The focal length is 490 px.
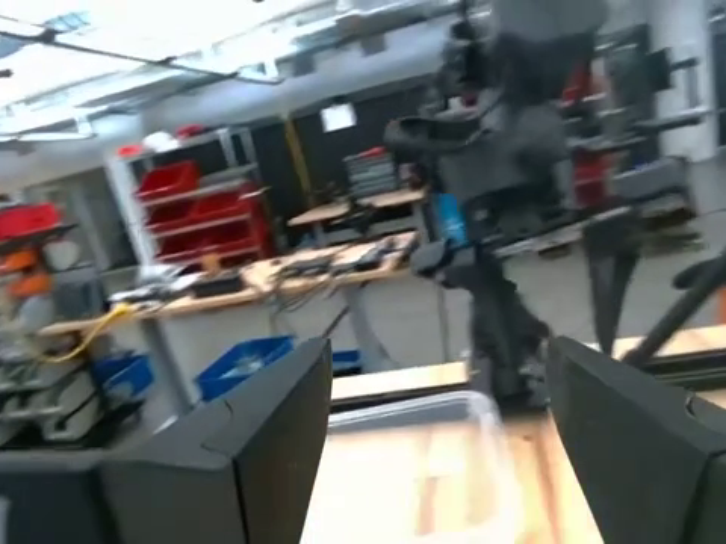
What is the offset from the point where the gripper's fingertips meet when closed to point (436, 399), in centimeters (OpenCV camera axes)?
(9.1, 16.8, 60.4)

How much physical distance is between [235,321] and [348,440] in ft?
11.826

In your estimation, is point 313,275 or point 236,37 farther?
point 236,37

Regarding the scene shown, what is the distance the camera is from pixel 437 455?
2.066ft

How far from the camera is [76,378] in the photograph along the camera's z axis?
274.7 centimetres

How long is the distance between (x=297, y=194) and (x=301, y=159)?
13.29 inches

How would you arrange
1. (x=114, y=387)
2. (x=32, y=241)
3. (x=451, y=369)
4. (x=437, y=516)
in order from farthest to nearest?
(x=114, y=387) → (x=32, y=241) → (x=451, y=369) → (x=437, y=516)

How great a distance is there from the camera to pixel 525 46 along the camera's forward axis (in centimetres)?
28.2

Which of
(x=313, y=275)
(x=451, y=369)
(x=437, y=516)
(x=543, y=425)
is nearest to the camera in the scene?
(x=437, y=516)

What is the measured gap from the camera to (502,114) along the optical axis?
33.3 centimetres

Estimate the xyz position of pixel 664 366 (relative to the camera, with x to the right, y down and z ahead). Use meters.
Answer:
(0.419, 0.131, 0.646)

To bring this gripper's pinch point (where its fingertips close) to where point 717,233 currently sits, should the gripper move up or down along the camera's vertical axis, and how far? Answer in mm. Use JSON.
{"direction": "up", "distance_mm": 308}

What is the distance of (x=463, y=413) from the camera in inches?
27.40

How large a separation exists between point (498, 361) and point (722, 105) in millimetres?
4520

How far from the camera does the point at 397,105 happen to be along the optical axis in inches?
181.99

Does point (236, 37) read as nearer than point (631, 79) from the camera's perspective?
No

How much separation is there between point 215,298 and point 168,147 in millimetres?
2995

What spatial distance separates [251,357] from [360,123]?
8.439 feet

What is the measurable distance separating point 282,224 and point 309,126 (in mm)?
986

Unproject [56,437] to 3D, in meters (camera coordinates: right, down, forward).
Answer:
(-1.624, 0.883, 2.692)

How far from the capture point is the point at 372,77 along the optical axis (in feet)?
15.223

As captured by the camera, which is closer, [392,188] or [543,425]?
[543,425]

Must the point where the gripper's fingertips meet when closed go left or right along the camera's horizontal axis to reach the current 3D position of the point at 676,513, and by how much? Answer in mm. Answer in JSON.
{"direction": "right", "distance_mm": 24}

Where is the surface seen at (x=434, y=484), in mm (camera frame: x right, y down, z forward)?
(87, 256, 579)

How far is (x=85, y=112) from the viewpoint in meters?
4.983

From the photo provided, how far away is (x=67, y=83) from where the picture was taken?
4.874 m

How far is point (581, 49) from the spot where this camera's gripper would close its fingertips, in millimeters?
256
